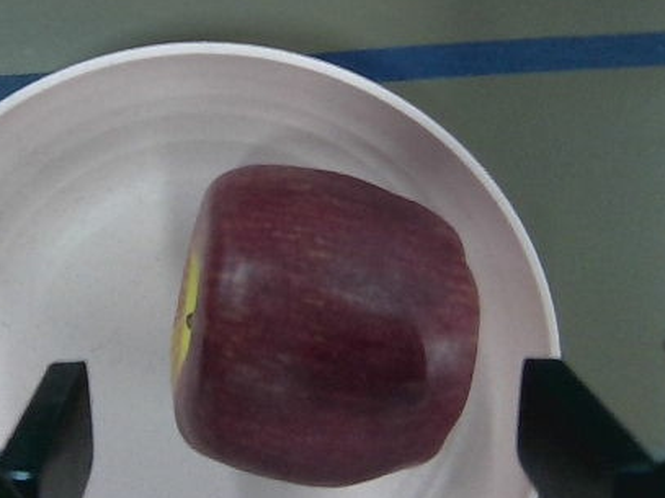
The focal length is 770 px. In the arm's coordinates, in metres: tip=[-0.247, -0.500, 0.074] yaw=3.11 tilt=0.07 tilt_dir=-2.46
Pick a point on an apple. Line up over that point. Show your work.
Apple: pixel (327, 322)
Spot straight below the gripper: (303, 386)
Error right in the picture: about 0.005 m
Error up in the picture: about 0.014 m
Picture right, in the arm's axes = (cos(yaw), sin(yaw)) = (cos(3.11), sin(3.11)) = (-1.000, 0.032)
Picture up, in the arm's axes = (-sin(yaw), cos(yaw)) = (-0.032, -1.000)
Move = error right * picture right + error up * picture up = 0.005 * (-1.000, 0.032) + 0.014 * (-0.032, -1.000) = (-0.005, -0.014) m
New position = tip + move = (-0.247, -0.500) + (-0.005, -0.014) = (-0.252, -0.514) m
Length of the move = sqrt((-0.005)^2 + (-0.014)^2) = 0.015 m
Already lined up (within 0.02 m)? 0.015 < 0.02, so yes
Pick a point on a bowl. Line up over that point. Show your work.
Bowl: pixel (30, 253)
Spot straight below the gripper: (303, 386)
Error right in the picture: about -0.073 m
Error up in the picture: about 0.014 m
Picture right, in the arm's axes = (cos(yaw), sin(yaw)) = (cos(3.11), sin(3.11)) = (-1.000, 0.032)
Picture up, in the arm's axes = (-sin(yaw), cos(yaw)) = (-0.032, -1.000)
Move = error right * picture right + error up * picture up = -0.073 * (-1.000, 0.032) + 0.014 * (-0.032, -1.000) = (0.073, -0.016) m
New position = tip + move = (-0.247, -0.500) + (0.073, -0.016) = (-0.174, -0.516) m
Length of the move = sqrt(0.073^2 + (-0.016)^2) = 0.075 m
Already lined up (within 0.02 m)? 0.075 >= 0.02, so no
